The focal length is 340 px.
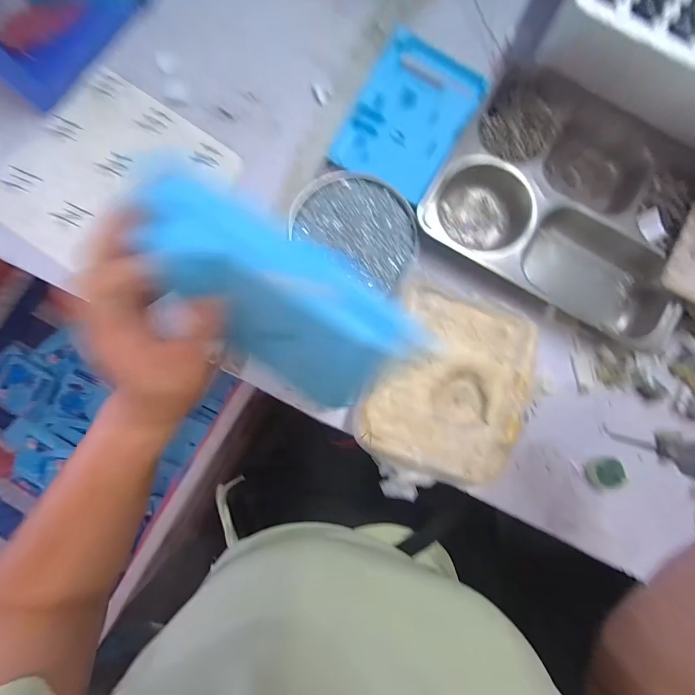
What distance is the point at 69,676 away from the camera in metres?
0.237

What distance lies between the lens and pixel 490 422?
344 millimetres

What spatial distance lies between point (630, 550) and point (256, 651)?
0.397 meters

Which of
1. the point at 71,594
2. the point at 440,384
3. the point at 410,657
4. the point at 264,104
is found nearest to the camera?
the point at 410,657

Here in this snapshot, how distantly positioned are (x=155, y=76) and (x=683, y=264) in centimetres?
60.2

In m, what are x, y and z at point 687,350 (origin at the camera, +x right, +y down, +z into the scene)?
(0.381, 0.003, 0.378)

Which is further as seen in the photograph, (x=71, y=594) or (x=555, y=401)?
(x=555, y=401)

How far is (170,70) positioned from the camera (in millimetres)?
387

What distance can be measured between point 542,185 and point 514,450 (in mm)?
284

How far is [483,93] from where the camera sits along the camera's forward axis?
367mm

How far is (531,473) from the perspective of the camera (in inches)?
14.40

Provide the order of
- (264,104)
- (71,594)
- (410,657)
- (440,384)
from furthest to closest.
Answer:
(264,104)
(440,384)
(71,594)
(410,657)

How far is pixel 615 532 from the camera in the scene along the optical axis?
0.362 m

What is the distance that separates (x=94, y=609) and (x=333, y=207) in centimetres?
41.0

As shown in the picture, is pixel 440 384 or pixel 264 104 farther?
pixel 264 104

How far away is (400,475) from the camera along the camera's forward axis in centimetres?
34.6

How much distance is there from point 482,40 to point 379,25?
0.124m

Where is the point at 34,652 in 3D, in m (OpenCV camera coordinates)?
(-0.211, 0.205, 0.227)

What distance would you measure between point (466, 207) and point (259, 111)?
0.853 ft

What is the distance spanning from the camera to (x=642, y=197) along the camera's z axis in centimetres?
36.0

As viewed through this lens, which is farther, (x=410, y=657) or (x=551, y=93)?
(x=551, y=93)

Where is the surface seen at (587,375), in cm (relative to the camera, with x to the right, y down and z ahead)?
(26.5, 3.1, 37.3)

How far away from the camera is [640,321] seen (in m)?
0.364
